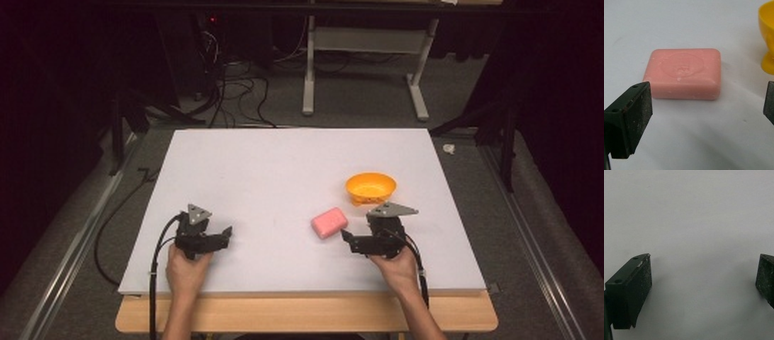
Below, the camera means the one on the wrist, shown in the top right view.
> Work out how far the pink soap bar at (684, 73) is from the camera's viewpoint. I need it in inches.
5.8 inches.
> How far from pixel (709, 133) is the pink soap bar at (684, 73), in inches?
2.4 inches.
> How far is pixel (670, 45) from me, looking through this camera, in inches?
8.4 inches.
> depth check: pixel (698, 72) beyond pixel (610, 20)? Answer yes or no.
No.
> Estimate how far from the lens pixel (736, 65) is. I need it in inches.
7.1 inches.
